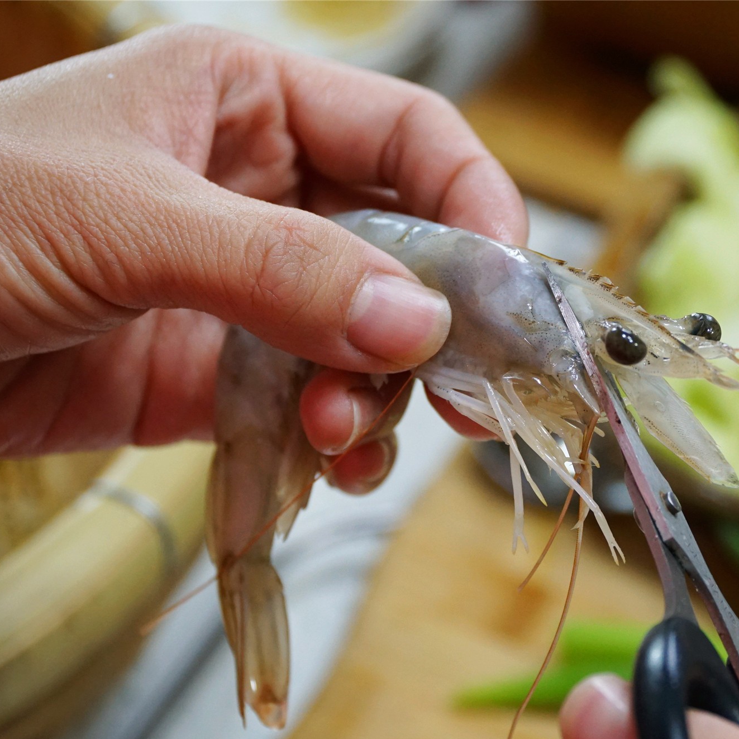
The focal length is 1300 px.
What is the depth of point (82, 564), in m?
0.271
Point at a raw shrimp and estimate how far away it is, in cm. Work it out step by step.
Pixel: (471, 376)
Opposite edges: (207, 528), (707, 318)
Apparent size = sqrt((707 - 207)^2 + (528 - 318)^2) = 542 px
Real size ≈ 10.0 cm
Distance = focal length * real size / apparent size = 1300 * 10.0 / 542 = 24.0 cm
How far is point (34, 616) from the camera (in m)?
0.265
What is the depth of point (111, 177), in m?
0.231
